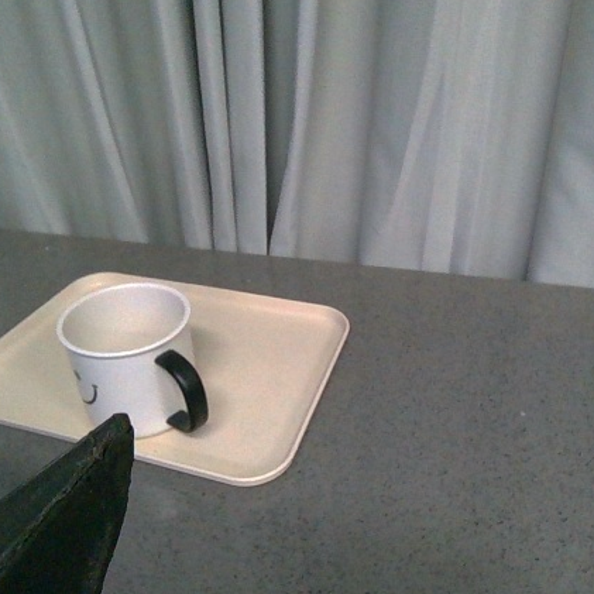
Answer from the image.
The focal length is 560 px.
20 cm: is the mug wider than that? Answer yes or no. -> No.
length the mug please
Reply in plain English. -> The physical length of the mug comes to roughly 12.1 cm.
